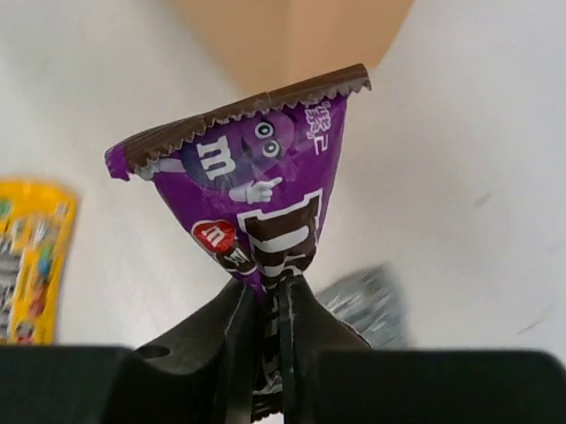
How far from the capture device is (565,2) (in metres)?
0.385

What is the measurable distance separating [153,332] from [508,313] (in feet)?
0.949

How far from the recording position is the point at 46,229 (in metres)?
0.345

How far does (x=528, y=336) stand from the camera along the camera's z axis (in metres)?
0.362

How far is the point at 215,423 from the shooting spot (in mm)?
70

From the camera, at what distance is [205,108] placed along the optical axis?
37.0cm

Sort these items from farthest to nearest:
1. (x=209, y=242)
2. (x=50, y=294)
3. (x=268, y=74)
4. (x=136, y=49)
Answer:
(x=136, y=49) → (x=50, y=294) → (x=268, y=74) → (x=209, y=242)

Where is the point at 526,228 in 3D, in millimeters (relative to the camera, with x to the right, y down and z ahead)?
(204, 14, 369)

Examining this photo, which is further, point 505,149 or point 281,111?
point 505,149

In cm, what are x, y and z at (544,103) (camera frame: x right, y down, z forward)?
(22.4, -9.3, 37.7)

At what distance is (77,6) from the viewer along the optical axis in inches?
14.73

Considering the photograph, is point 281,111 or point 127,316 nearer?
point 281,111

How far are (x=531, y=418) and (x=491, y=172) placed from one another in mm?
379

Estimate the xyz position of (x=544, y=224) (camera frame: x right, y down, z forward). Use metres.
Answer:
(0.220, 0.011, 0.370)

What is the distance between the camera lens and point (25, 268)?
1.108ft

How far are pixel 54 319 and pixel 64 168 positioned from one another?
12.1 centimetres

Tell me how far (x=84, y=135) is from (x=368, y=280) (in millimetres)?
259

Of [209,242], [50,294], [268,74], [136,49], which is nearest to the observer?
[209,242]

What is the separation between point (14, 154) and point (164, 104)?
127 mm

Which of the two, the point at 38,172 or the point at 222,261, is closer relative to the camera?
the point at 222,261

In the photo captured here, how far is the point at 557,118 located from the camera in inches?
14.84

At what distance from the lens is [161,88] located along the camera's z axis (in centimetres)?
37.1

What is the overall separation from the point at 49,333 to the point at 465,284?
33.3 centimetres
